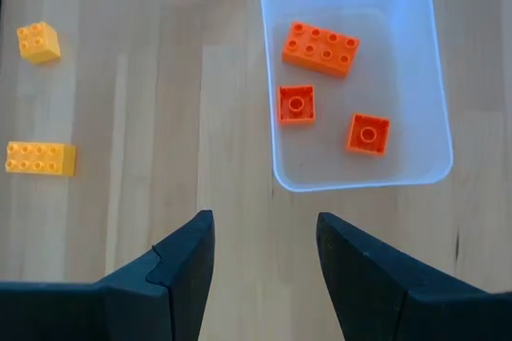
Prompt: Gripper pointing at the eight-stud orange block at pixel (319, 50) with under 4 centimeters of offset from its axis?
A. Yes
B. No
Response: B. No

Prompt: As viewed from the wrist camera, by how much is the four-stud red-orange block at pixel (296, 96) above or below the gripper's line?
A. up 2.6 centimeters
B. down 2.6 centimeters
Response: A. up 2.6 centimeters

Prompt: left or right of the gripper, the yellow brick at pixel (47, 159)?
A. left
B. right
Response: A. left

